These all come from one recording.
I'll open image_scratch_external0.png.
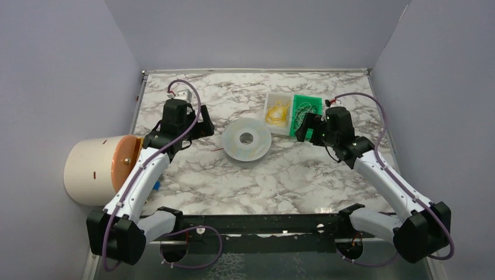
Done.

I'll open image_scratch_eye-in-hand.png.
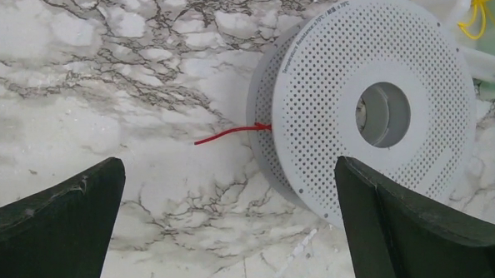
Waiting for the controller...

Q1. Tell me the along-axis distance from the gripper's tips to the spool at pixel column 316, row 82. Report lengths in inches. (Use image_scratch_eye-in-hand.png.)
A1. 4.7 in

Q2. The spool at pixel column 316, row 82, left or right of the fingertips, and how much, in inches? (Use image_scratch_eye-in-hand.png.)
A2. right by 2.4 in

